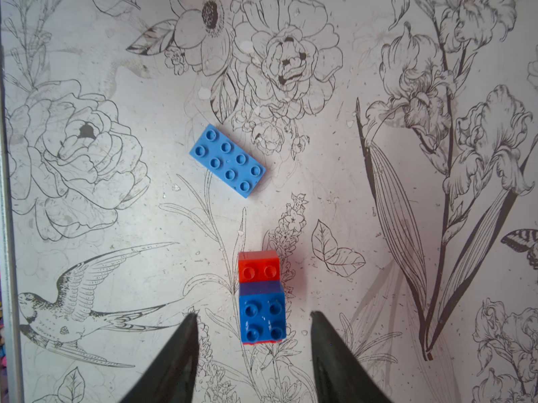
Would the jaws have to travel up or down in the wrist-cam image to be aimed directly at the blue lego brick at (x=216, y=151)?
Answer:
Up
Relative to the gripper, how far over to the left or right is the blue lego brick at (x=216, y=151)?
Answer:
3.5 centimetres left
Depth to the blue lego brick at (x=216, y=151), please.
Answer:
20.1 centimetres
